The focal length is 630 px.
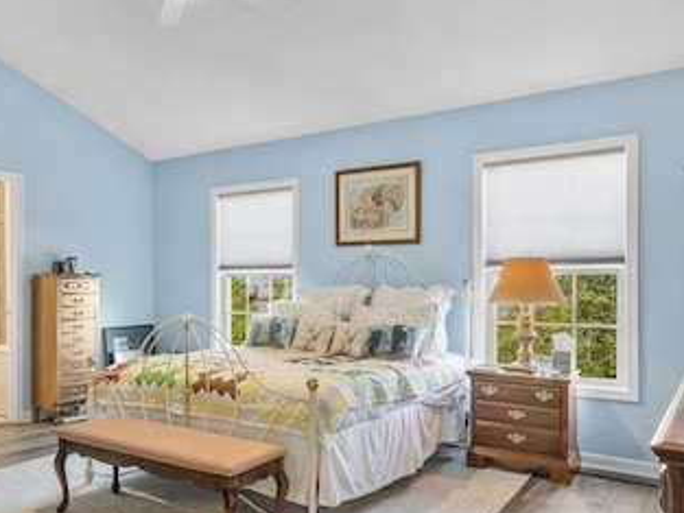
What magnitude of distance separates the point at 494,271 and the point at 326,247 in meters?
1.51

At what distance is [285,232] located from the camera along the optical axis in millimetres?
6263

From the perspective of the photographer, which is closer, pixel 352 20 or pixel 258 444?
pixel 258 444

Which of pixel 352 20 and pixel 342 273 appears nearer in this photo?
pixel 352 20

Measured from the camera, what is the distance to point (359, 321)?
196 inches

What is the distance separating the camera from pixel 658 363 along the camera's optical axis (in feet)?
15.2

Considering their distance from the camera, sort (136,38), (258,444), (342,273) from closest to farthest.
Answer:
(258,444) < (136,38) < (342,273)

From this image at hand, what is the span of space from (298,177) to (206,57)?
1.53 metres

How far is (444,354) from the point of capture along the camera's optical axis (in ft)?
16.3

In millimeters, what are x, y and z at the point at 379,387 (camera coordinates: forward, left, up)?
(3823, -197, -784)

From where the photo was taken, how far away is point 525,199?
17.0 ft

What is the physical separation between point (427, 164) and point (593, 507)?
283cm

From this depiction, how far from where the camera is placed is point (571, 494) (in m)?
4.17

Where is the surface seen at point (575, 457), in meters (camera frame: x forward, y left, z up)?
(4.58, -1.54, -1.38)

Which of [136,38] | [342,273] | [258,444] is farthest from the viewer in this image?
[342,273]

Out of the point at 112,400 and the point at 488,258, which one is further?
the point at 488,258

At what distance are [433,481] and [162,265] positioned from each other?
3.97 metres

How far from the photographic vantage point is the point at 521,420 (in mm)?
4533

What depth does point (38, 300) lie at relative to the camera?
5.53 metres

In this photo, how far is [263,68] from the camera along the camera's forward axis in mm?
5075

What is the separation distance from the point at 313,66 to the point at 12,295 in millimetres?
3346

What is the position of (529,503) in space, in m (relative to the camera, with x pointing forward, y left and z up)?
(3.97, -1.09, -1.48)

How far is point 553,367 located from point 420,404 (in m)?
1.05
